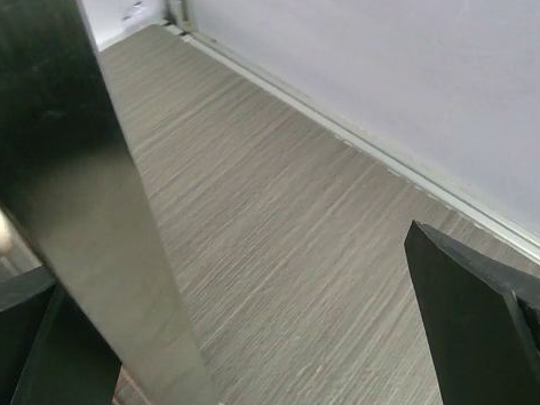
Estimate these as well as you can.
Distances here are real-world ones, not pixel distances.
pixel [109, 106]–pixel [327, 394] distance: 28.6 cm
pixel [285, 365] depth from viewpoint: 31.3 cm
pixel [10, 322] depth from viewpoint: 7.9 cm
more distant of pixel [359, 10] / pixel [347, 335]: pixel [359, 10]
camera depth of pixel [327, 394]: 30.3 cm
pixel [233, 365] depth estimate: 31.3 cm
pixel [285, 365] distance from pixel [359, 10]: 31.0 cm
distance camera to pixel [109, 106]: 6.1 cm
